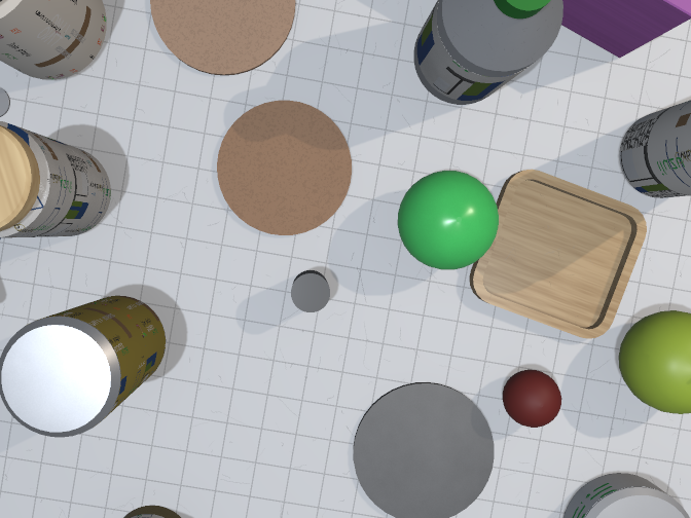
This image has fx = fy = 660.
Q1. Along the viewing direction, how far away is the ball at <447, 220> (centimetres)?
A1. ~41.2 centimeters.

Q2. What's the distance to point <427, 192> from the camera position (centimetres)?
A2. ~42.1 centimeters.

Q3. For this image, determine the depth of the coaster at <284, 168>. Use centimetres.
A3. ~46.7 centimeters.

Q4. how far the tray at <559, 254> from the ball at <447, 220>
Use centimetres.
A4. ~11.7 centimeters.

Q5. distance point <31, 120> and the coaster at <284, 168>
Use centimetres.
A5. ~18.1 centimeters.

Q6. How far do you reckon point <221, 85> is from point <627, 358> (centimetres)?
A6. ~33.8 centimeters.

